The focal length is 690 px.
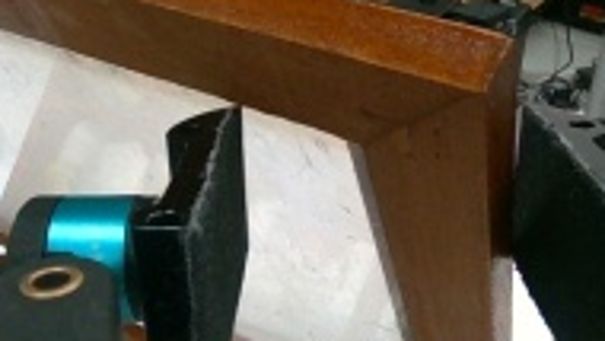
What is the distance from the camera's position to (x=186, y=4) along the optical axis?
11.1 cm

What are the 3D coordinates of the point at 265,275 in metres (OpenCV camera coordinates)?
(-0.009, 0.028, 0.180)

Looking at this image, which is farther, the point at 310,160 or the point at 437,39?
the point at 310,160

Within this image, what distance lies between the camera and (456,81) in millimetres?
88

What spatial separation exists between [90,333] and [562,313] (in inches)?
2.45

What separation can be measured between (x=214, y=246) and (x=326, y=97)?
28 millimetres

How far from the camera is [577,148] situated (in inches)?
3.63

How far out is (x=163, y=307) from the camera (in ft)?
0.265

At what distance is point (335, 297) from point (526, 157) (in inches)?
2.97

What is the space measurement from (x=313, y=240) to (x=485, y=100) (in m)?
0.069

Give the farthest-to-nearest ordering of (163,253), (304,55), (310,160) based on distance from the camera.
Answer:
(310,160) > (304,55) > (163,253)

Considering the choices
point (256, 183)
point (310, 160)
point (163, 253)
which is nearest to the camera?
point (163, 253)

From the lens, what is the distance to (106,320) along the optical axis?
0.068m

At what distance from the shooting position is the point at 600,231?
0.082 m

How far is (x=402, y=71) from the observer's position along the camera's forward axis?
0.297ft

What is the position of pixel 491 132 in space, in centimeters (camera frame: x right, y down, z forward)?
(2.5, -0.5, 9.2)

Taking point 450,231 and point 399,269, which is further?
point 399,269

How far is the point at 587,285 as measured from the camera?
0.086 metres

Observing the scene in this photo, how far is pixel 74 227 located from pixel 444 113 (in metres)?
0.049

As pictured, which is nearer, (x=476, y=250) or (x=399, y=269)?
(x=476, y=250)

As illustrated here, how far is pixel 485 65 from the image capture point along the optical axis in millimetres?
89

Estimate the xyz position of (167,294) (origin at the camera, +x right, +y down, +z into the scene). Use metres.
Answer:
(-0.016, 0.014, 0.080)
